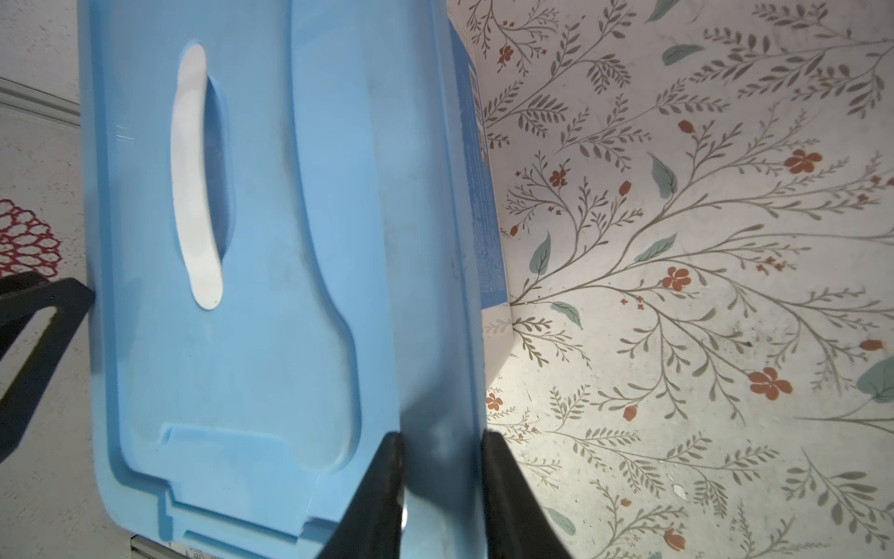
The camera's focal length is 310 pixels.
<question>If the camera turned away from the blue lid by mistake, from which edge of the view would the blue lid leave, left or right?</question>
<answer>left</answer>
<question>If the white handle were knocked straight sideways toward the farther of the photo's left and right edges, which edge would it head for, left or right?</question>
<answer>right</answer>
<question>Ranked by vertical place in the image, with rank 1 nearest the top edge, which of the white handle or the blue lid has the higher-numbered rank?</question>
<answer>the blue lid</answer>
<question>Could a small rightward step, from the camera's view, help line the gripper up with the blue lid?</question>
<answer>no</answer>
